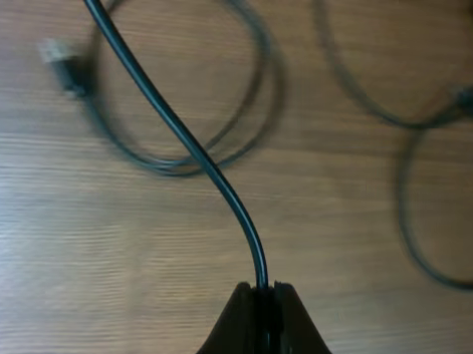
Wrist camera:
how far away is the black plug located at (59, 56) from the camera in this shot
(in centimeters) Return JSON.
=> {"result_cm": 18.6}
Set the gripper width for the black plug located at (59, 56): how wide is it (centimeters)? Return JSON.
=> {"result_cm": 1.6}
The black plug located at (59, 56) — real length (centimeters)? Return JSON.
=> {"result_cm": 3.8}
